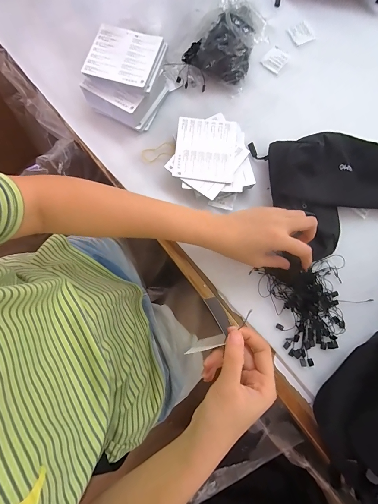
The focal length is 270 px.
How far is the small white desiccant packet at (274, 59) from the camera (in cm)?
46.9
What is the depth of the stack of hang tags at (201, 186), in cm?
42.0
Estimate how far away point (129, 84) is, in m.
0.39
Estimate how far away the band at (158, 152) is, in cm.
43.6
